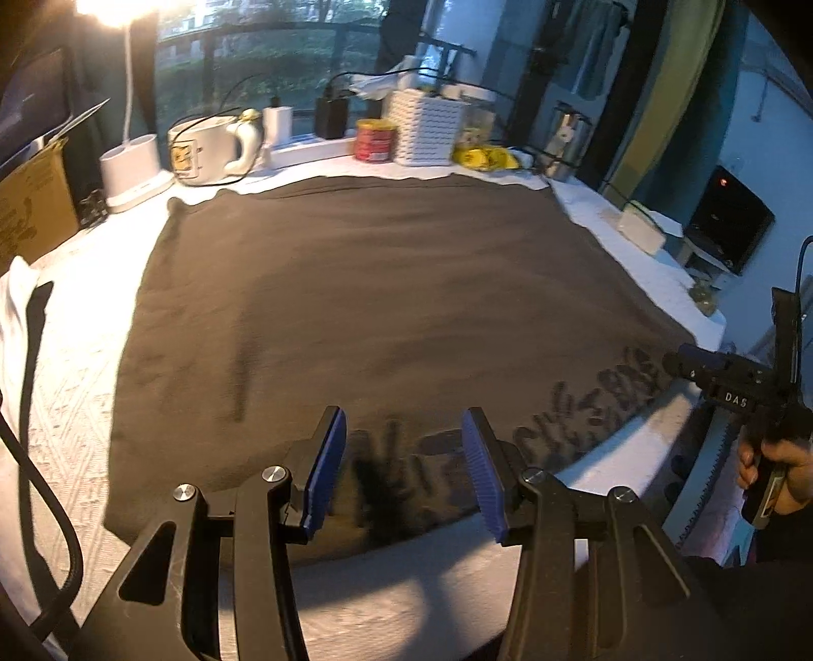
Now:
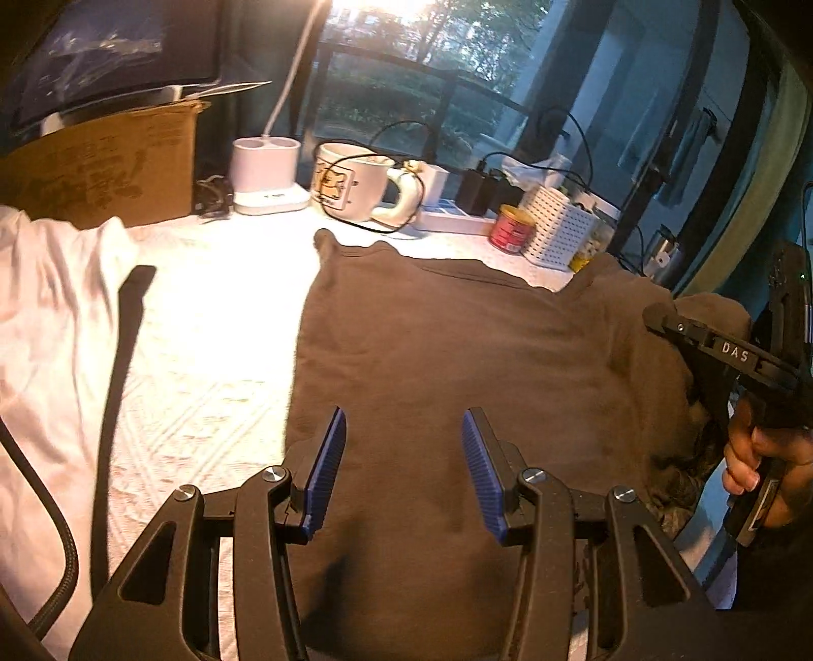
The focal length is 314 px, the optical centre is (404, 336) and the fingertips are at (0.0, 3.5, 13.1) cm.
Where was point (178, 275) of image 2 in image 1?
[69, 280]
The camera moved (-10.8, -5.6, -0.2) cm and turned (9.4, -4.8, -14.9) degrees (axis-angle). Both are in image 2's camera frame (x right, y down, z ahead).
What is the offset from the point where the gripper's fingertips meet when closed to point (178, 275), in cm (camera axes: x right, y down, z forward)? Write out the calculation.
Match in image 1: (69, 280)
Lens distortion: too large to triangulate
Estimated depth ≈ 20.4 cm
Right of the camera ≈ -18.5 cm
Down from the camera ≈ -5.0 cm
From the fingertips = (right, down, depth) - fingertips = (-18.5, -5.0, 20.4) - (0.0, 3.5, 13.1) = (-18.5, -8.5, 7.3) cm
Between the fingers? no
